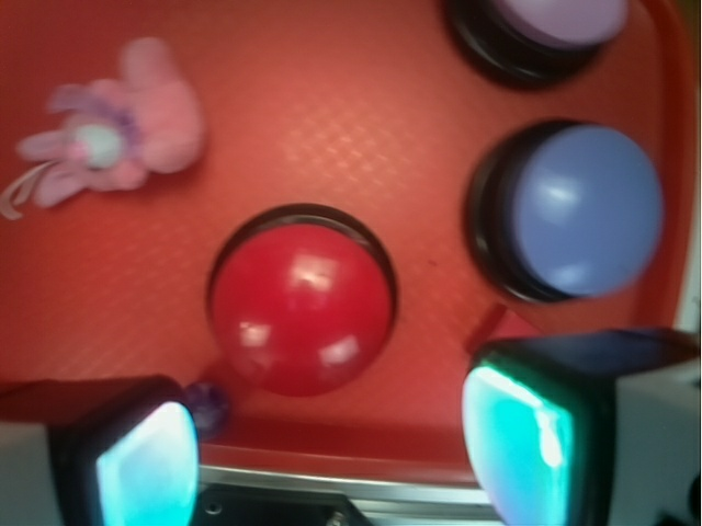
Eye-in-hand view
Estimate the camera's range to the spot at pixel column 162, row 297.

17.1 centimetres.

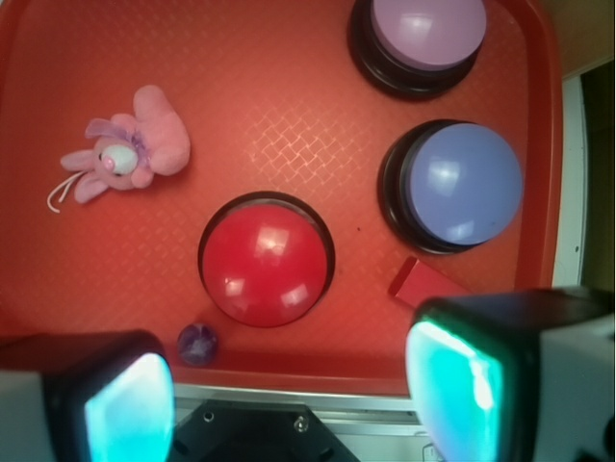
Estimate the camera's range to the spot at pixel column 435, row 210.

18.1 centimetres.

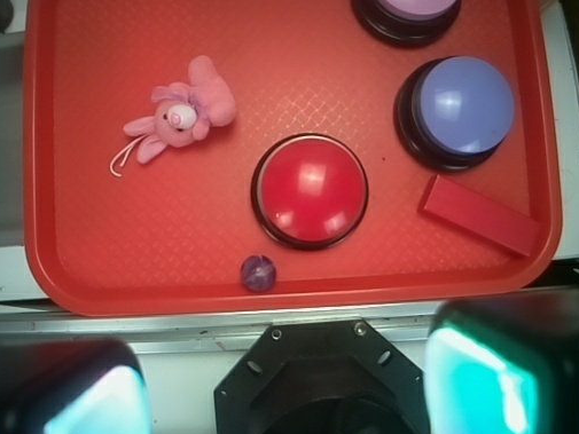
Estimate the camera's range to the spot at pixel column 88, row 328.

28.0 centimetres.

